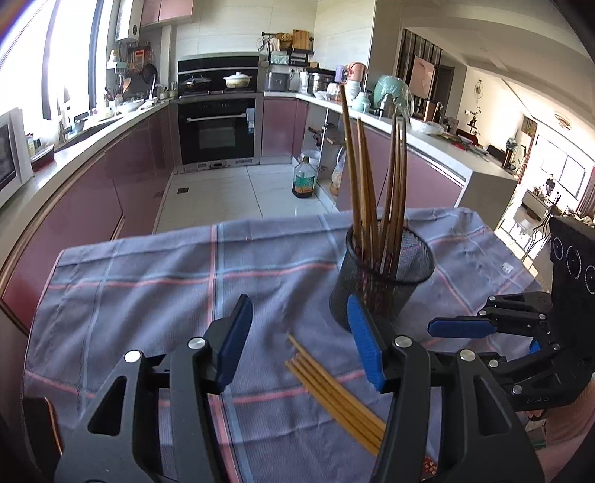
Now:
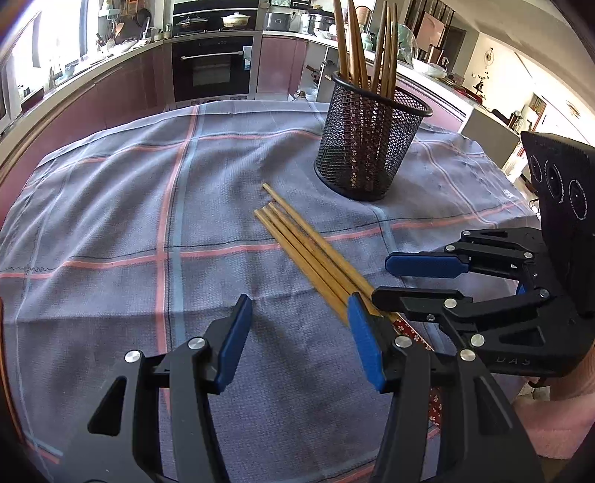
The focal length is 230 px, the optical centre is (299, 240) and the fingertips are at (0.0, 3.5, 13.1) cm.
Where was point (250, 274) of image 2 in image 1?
[287, 413]
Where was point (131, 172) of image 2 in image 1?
[165, 310]
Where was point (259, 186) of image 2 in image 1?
[285, 336]
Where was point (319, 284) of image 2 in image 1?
[337, 416]
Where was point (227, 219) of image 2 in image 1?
[265, 371]
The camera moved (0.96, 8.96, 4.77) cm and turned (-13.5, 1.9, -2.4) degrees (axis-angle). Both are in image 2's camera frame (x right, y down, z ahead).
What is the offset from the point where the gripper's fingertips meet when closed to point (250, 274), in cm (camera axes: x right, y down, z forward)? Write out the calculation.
Same point in image 1: (287, 413)
Lens distortion: too large to triangulate
Depth ≈ 14.2 cm
Right of the camera = (x − centre x) × depth / focal length = (250 − 299) × 14.2 / 230 = -3.0 cm
Down from the camera = (y − centre y) × depth / focal length = (274 − 240) × 14.2 / 230 = 2.1 cm
Offset = (right, down, depth) − fingertips = (-3.0, 2.1, 14.2) − (0.0, 3.5, 13.1) = (-3.0, -1.4, 1.1) cm
Between the fingers? maybe
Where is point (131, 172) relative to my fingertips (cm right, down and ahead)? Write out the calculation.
Same point in image 1: (165, 310)
Lens distortion: too large to triangulate
Depth ≈ 17.5 cm
Right of the camera ≈ -16.7 cm
Down from the camera ≈ -6.7 cm
Offset = (right, down, depth) − fingertips = (-16.7, -6.7, 17.5) − (0.0, 3.5, 13.1) = (-16.7, -10.2, 4.4) cm
Between the fingers? no
